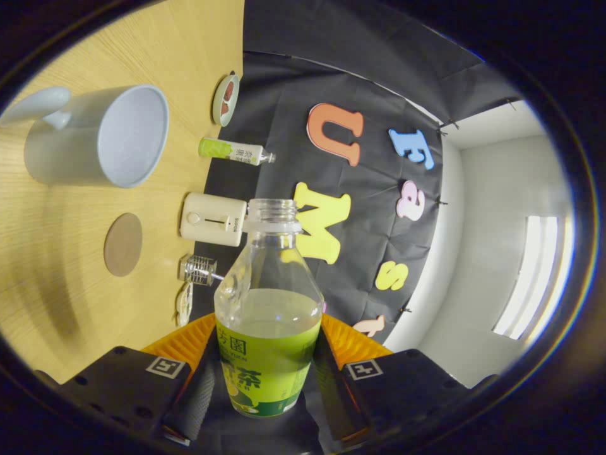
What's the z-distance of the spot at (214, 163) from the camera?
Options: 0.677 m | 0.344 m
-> 0.677 m
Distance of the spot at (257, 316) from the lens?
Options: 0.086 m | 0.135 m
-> 0.086 m
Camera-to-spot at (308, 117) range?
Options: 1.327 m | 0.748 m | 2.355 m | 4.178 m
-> 0.748 m
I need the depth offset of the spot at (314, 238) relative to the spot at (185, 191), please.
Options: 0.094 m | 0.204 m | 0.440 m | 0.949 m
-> 0.440 m
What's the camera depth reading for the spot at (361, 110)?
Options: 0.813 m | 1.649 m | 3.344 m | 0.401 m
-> 0.813 m
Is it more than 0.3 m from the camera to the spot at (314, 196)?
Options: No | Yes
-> Yes
